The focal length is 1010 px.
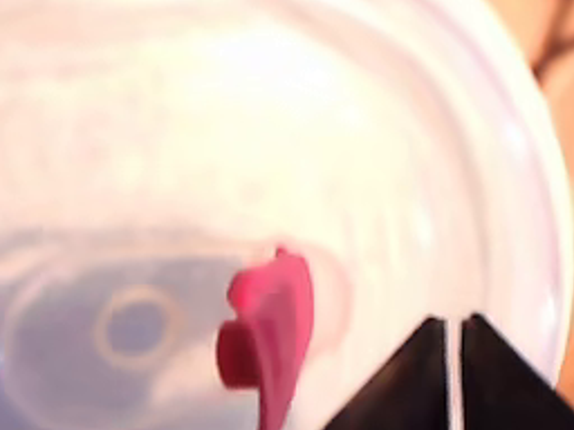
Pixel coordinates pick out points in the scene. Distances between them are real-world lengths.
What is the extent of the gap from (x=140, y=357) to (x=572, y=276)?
11.8cm

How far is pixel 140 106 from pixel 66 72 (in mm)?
18

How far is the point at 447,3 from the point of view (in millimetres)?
256

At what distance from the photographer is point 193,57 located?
0.789 feet

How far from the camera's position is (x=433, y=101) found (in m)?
0.26

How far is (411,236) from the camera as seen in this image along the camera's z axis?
0.842 ft

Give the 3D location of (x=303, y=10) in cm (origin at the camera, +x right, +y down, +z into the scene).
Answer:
(0.4, -5.0, 24.5)

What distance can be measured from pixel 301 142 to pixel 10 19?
0.07 m

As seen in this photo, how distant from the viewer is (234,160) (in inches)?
9.65

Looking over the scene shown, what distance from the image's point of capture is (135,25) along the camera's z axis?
0.779ft

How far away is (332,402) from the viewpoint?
254 millimetres

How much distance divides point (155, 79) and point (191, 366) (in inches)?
2.70

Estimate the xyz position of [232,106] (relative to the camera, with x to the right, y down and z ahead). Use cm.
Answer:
(-1.3, -2.6, 24.4)

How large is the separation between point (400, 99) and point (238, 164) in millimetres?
44

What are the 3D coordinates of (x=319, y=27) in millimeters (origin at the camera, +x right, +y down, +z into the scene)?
(8, -46, 246)

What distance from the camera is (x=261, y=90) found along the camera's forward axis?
0.24 metres

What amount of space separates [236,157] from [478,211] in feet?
0.22

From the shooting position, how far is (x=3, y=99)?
234 millimetres
